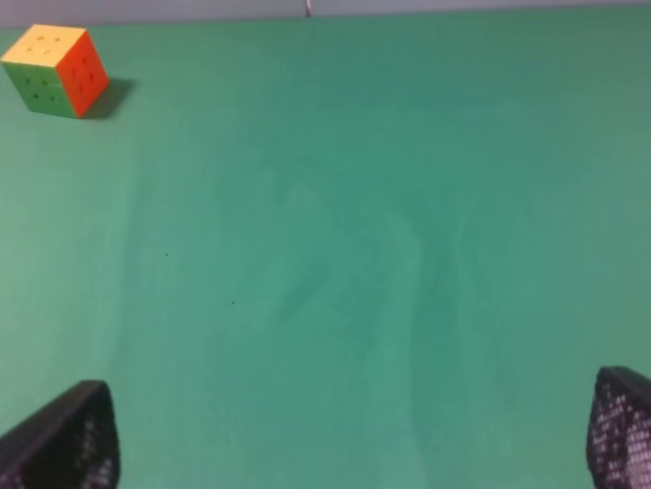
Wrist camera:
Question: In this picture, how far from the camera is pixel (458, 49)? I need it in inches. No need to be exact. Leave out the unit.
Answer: 24

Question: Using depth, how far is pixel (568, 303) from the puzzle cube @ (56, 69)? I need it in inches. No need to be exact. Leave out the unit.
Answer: 18

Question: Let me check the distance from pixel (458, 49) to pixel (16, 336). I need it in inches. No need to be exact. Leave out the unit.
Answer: 18

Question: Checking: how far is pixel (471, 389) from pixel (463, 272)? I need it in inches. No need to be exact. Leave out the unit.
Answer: 4

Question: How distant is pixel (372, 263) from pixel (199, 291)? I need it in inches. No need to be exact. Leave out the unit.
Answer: 5

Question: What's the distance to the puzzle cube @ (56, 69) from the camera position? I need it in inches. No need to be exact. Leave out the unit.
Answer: 21

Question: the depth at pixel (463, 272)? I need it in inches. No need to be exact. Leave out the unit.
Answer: 17

